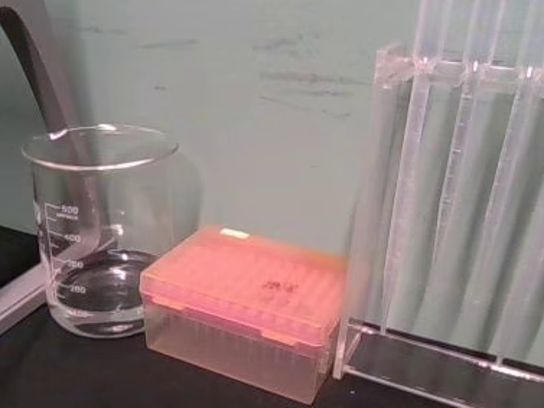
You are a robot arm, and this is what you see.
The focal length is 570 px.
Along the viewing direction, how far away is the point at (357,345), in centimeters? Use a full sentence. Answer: Relative to the camera, the point at (357,345) sits at a depth of 36.1cm.
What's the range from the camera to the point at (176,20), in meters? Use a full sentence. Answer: The point at (176,20) lies at roughly 0.372m from the camera.
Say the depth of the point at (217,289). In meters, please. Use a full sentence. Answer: Measured from the camera, the point at (217,289) is 0.326m away.
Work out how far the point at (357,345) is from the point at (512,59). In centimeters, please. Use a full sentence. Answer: Measured point to point, the point at (357,345) and the point at (512,59) are 18.8cm apart.
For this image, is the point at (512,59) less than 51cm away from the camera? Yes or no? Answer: Yes.
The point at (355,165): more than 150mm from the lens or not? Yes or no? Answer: Yes.
